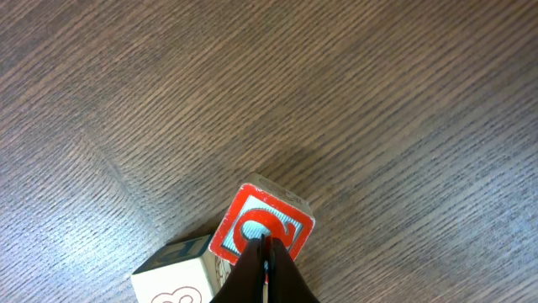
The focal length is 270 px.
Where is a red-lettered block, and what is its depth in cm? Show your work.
Position in the image: (267, 211)
Endpoints: (229, 209), (300, 249)
Size in pixels = √((300 - 229)² + (249 - 209)²) = 81 px
Real size ≈ 2.9 cm
Distance = focal length · real size / size in pixels = 270 · 2.9 / 81 = 9.7 cm
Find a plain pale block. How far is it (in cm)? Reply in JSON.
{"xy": [183, 273], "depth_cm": 10.0}
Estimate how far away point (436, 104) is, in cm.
12.3
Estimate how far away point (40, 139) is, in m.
0.132
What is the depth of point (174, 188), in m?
0.130
